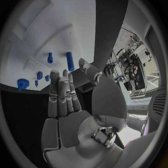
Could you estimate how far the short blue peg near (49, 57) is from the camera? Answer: Somewhere near 83 millimetres.
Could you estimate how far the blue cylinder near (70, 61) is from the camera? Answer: Somewhere near 107 millimetres.
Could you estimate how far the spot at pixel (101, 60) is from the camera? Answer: Somewhere near 238 millimetres.
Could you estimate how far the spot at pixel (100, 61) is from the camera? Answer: Somewhere near 243 millimetres.
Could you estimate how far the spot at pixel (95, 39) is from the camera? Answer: Somewhere near 117 millimetres.
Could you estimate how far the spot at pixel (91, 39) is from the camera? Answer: Somewhere near 106 millimetres.
